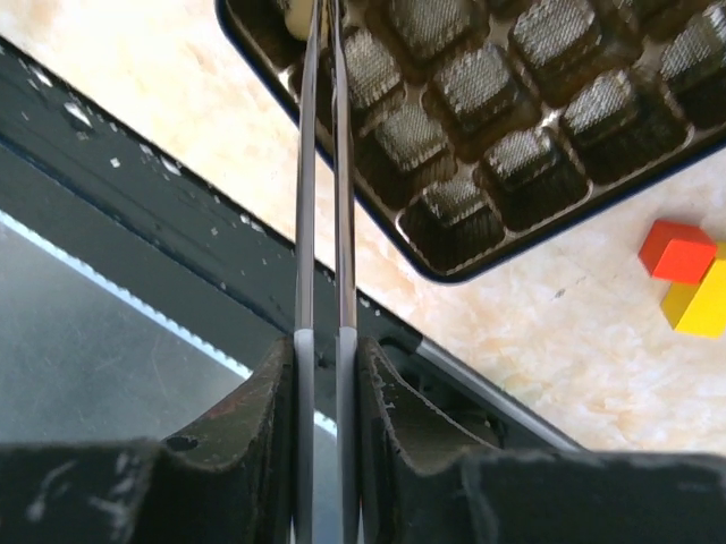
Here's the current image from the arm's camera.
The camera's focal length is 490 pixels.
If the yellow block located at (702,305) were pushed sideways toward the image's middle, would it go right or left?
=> left
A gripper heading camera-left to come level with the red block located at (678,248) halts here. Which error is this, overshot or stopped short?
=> overshot
